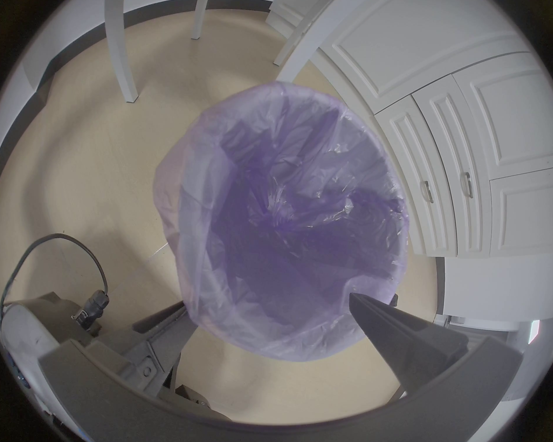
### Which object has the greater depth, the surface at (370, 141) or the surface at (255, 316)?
The surface at (370, 141)

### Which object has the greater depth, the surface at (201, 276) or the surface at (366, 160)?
The surface at (366, 160)

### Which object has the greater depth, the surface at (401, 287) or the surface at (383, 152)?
The surface at (401, 287)

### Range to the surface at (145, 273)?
22.1 centimetres

